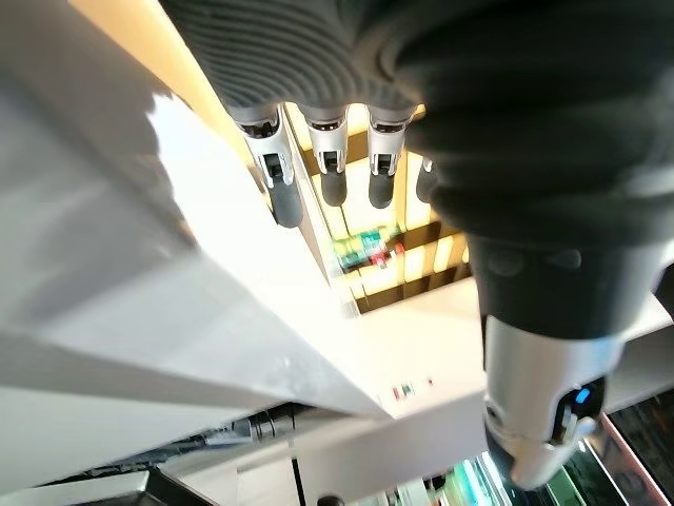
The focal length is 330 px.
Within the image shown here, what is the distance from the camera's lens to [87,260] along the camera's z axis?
0.251 ft

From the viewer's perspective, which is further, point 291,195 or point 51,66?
point 291,195

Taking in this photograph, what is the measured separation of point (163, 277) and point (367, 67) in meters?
0.072

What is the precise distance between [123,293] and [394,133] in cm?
11.3

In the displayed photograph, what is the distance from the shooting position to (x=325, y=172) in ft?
0.575

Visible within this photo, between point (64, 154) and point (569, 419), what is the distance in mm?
128

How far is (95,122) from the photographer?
6.6 cm

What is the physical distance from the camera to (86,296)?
0.087 metres

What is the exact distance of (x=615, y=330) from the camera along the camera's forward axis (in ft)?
0.227

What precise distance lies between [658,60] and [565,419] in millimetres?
85

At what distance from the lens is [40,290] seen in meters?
0.080

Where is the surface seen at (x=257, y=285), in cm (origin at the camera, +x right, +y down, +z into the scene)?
(-3.1, 0.5, 11.7)

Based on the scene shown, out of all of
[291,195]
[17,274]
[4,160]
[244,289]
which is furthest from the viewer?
[291,195]

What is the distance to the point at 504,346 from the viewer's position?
83mm

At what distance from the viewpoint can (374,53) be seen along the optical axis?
6.0 cm

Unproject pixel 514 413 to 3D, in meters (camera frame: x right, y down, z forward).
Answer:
(0.049, 0.041, 0.095)

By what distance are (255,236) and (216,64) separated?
78 mm

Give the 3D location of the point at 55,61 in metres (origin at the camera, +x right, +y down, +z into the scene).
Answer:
(-0.055, -0.040, 0.062)

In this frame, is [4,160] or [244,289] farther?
[244,289]

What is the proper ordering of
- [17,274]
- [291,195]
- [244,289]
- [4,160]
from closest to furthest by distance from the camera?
[4,160] → [17,274] → [244,289] → [291,195]

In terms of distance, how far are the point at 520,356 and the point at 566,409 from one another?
23mm

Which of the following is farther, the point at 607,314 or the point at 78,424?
the point at 78,424

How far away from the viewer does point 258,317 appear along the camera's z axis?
12.5 centimetres
